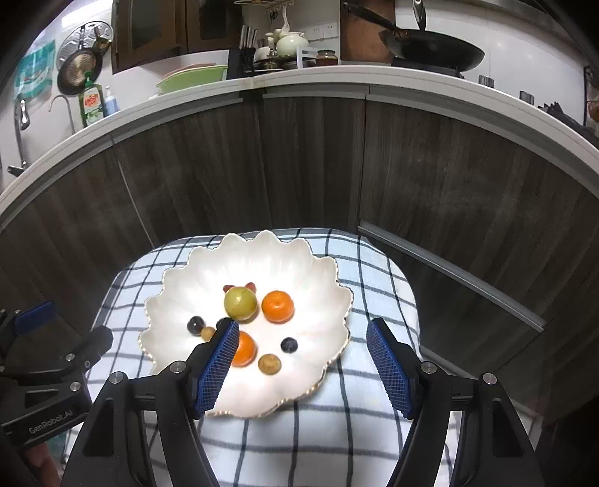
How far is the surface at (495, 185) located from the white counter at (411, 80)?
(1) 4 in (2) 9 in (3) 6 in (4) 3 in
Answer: (2) 9 in
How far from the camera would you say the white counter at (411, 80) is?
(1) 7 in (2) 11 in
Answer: (2) 11 in
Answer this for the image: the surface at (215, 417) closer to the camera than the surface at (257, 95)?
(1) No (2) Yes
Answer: (2) Yes
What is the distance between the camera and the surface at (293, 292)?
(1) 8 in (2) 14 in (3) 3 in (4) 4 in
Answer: (2) 14 in
